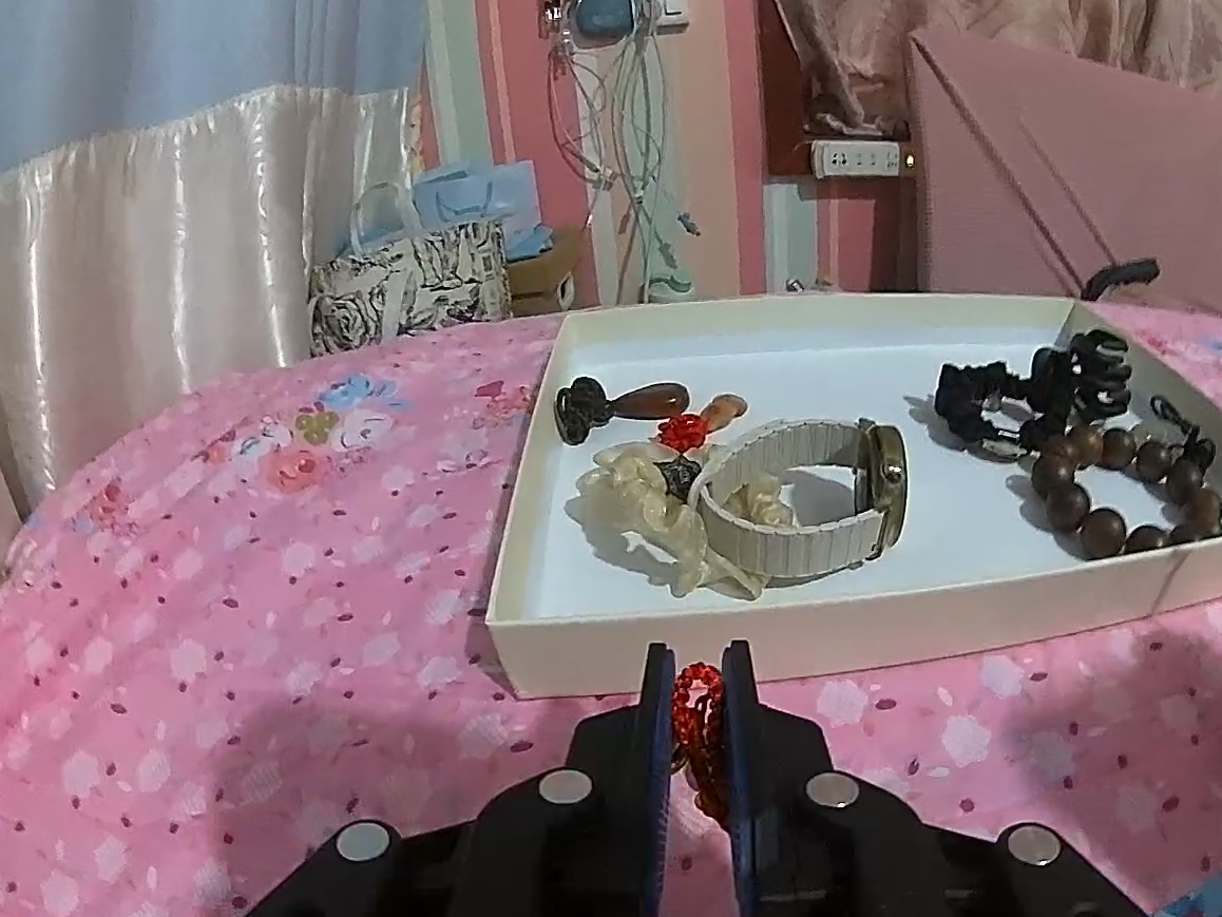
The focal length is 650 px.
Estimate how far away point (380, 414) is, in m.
0.330
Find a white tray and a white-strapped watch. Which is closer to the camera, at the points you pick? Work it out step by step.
White tray: pixel (758, 352), depth ≈ 37.0 cm
White-strapped watch: pixel (776, 552), depth ≈ 20.0 cm
Compare the depths: 20.0 < 37.0
Closer to the camera: white-strapped watch
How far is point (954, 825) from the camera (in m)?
0.140
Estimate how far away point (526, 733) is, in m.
0.173
